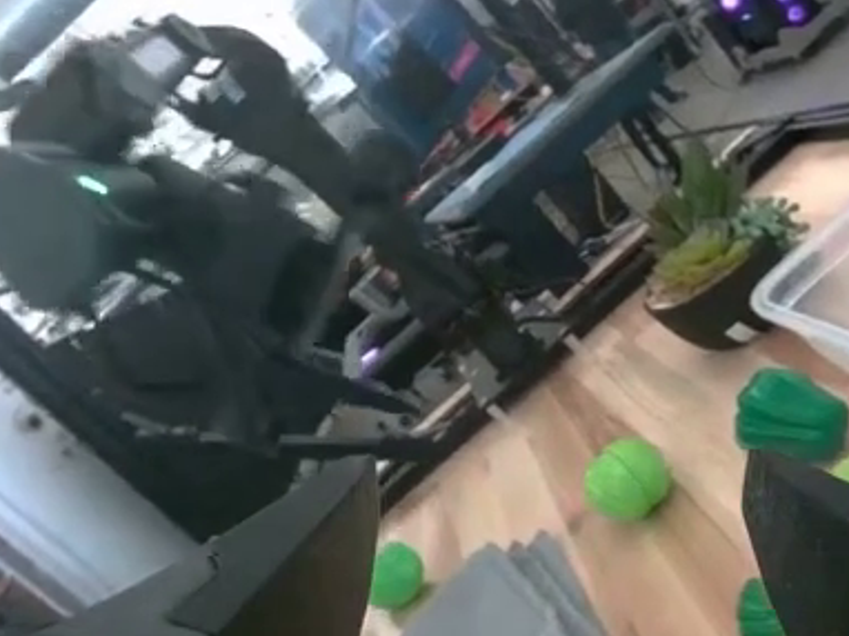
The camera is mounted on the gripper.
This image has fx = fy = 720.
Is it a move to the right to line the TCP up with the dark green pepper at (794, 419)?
Yes.
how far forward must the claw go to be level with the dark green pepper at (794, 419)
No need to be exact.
Close to 0.22 m.
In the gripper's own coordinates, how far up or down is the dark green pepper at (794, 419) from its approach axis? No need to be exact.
Go 0.10 m down.
